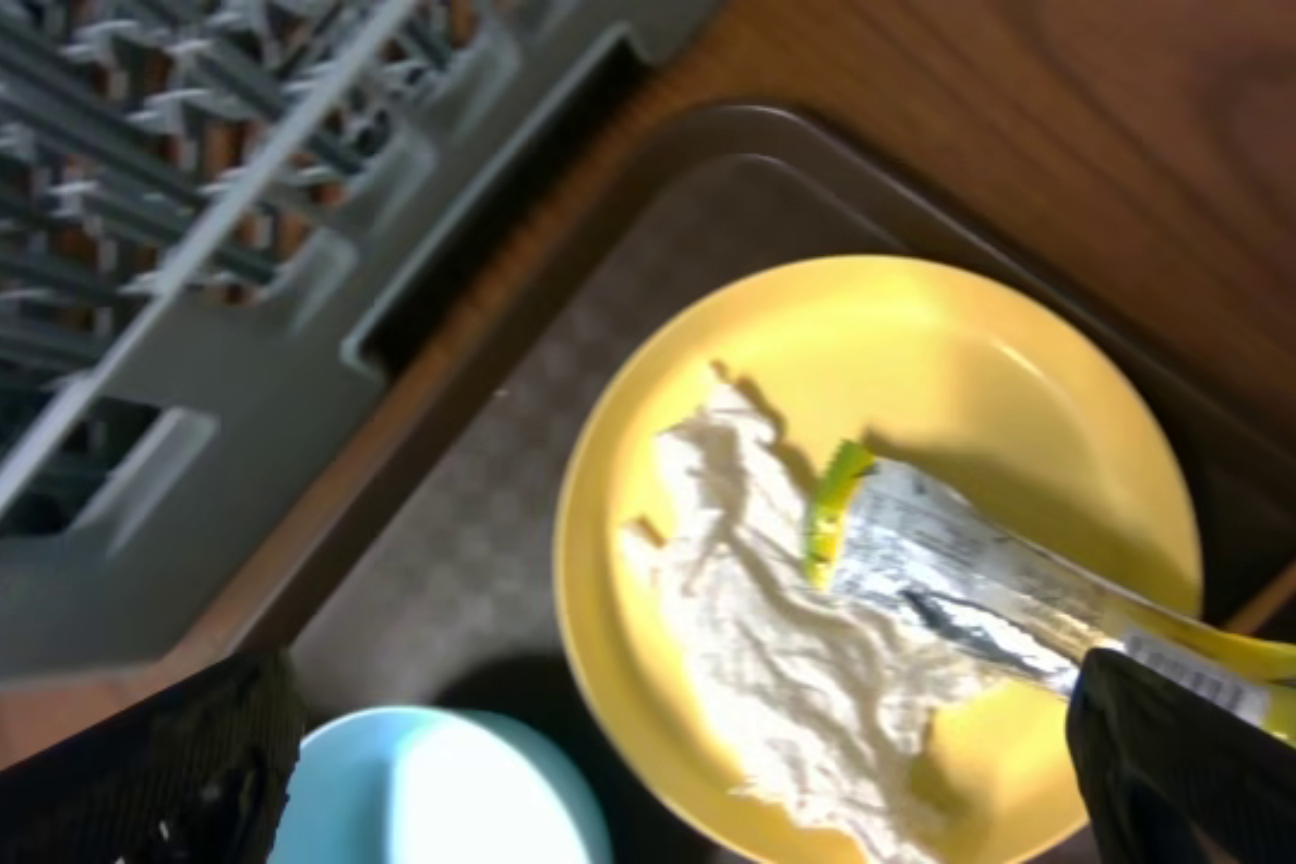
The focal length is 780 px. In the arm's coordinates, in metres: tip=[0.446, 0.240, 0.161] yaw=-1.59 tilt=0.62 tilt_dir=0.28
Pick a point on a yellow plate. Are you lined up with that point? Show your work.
Yellow plate: at (898, 356)
Going straight down, the gripper lands at: (778, 620)
Error right in the picture ≈ 0.038 m
Error up in the picture ≈ 0.082 m
Picture right, in the arm's axes = (cos(yaw), sin(yaw)) = (cos(-1.59), sin(-1.59)) = (-0.019, -1.000)
Picture up, in the arm's axes = (-sin(yaw), cos(yaw)) = (1.000, -0.019)
Move = error right · picture right + error up · picture up = 0.038 · (-0.019, -1.000) + 0.082 · (1.000, -0.019) = (0.081, -0.040) m
New position = tip + move = (0.446, 0.240) + (0.081, -0.040) = (0.527, 0.200) m
Length of the move = √(0.081² + (-0.040)²) = 0.090 m
Lined up (within 0.02 m)? 0.090 ≥ 0.02, so no
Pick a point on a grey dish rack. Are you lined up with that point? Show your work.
Grey dish rack: at (205, 166)
Going straight down, the gripper lands at: (778, 620)
Error right in the picture ≈ -0.232 m
Error up in the picture ≈ 0.177 m
Picture right, in the arm's axes = (cos(yaw), sin(yaw)) = (cos(-1.59), sin(-1.59)) = (-0.019, -1.000)
Picture up, in the arm's axes = (-sin(yaw), cos(yaw)) = (1.000, -0.019)
Move = error right · picture right + error up · picture up = -0.232 · (-0.019, -1.000) + 0.177 · (1.000, -0.019) = (0.181, 0.229) m
New position = tip + move = (0.446, 0.240) + (0.181, 0.229) = (0.627, 0.469) m
Length of the move = √(0.181² + 0.229²) = 0.292 m
Lined up (within 0.02 m)? 0.292 ≥ 0.02, so no
